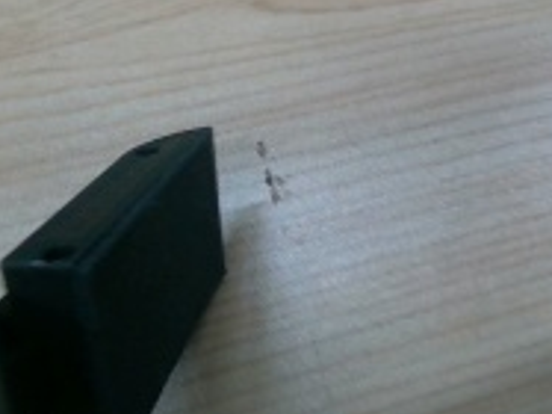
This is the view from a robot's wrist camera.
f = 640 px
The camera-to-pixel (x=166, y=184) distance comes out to 7.8 cm.
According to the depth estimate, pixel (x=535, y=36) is 11.3 cm from the camera.
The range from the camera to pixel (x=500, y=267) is 9.9 cm.
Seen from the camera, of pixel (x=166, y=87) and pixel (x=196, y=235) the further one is pixel (x=166, y=87).
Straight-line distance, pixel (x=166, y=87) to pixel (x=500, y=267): 6.8 cm.
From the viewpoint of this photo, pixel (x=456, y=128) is 10.9 cm away.
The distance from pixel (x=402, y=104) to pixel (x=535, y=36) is 2.9 cm.
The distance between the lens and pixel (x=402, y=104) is 11.3 cm.
